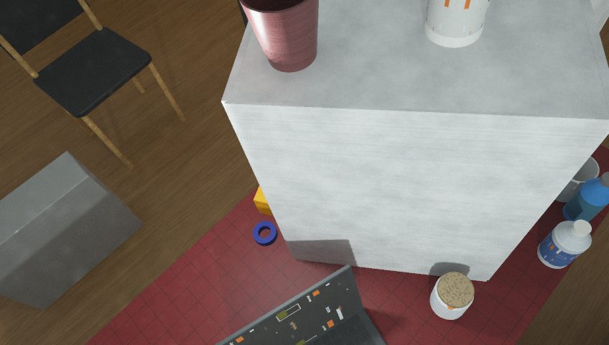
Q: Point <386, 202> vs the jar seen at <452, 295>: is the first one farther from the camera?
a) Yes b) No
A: b
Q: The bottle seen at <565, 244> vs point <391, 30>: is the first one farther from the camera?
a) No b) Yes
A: b
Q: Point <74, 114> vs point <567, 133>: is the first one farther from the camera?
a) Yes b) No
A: a
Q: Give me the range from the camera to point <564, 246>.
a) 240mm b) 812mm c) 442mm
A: b
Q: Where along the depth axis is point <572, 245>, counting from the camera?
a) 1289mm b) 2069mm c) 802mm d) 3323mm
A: c
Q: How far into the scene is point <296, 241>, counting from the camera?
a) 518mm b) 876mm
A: b
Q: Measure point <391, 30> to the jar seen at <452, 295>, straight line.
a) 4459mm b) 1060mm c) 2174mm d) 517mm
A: d
